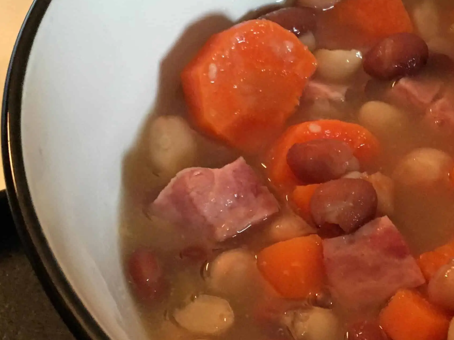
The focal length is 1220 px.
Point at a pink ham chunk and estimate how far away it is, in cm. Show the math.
Position in the image: (215, 201)
Edge pixels: (152, 204), (277, 201)
Apparent size = √((277 - 152)² + (204 - 201)²) = 125 px
True size ≈ 2.4 cm
Depth = focal length · true size / apparent size = 1220 · 2.4 / 125 = 23.4 cm
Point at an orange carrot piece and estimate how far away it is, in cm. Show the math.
Position in the image: (246, 82)
Edge pixels: (201, 130), (293, 34)
Apparent size = √((293 - 201)² + (130 - 34)²) = 133 px
True size ≈ 2.8 cm
Depth = focal length · true size / apparent size = 1220 · 2.8 / 133 = 25.7 cm
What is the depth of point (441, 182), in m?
0.253
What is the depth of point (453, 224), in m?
0.246
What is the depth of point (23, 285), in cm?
23.4
